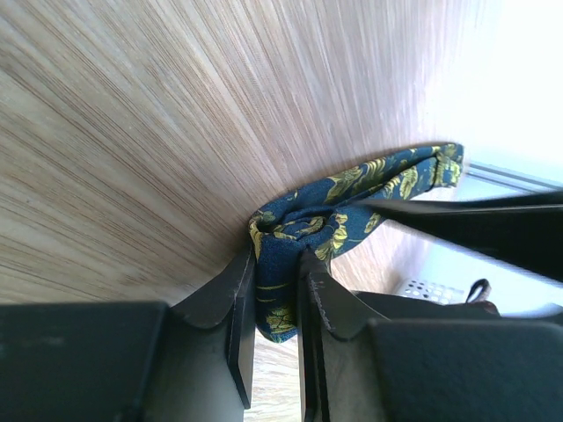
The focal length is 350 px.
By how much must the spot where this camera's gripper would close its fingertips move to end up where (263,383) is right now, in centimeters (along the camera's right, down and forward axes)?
(-1.0, 9.5, 7.4)

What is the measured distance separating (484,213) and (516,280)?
0.662 metres

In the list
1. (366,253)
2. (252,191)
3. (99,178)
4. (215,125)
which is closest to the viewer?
(99,178)

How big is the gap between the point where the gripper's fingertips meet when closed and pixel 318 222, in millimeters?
25

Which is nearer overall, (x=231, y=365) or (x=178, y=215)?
(x=231, y=365)

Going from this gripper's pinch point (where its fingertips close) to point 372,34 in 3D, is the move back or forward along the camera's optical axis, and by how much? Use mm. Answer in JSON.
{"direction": "forward", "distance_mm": 29}

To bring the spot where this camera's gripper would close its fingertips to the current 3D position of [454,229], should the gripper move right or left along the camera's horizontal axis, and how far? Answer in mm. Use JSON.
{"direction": "right", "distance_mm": 64}

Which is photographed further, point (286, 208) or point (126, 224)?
point (286, 208)

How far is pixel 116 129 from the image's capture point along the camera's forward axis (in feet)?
0.282

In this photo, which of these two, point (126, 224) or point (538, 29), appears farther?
point (538, 29)

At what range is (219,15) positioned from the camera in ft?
0.324

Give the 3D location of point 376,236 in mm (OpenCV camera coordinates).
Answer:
(86, 24, 319)

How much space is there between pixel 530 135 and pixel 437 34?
0.477 meters

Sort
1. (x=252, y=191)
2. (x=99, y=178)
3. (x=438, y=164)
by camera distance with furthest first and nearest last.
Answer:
(x=438, y=164) → (x=252, y=191) → (x=99, y=178)

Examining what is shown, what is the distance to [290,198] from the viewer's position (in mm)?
161

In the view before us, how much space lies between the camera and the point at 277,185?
15.5 cm

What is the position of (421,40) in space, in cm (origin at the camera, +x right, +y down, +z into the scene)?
(9.8, -12.0, 24.1)

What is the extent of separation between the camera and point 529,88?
53.7cm

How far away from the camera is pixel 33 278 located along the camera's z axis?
82 mm

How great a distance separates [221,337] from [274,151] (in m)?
0.093

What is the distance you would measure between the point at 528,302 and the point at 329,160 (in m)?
0.637

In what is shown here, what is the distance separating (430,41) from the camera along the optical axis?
258 mm

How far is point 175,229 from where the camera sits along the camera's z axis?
114 millimetres

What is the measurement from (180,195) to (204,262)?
0.033 metres

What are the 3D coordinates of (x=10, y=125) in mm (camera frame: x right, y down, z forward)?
(-54, -17, 68)

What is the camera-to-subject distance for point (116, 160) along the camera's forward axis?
0.089 meters

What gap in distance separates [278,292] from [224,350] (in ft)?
0.194
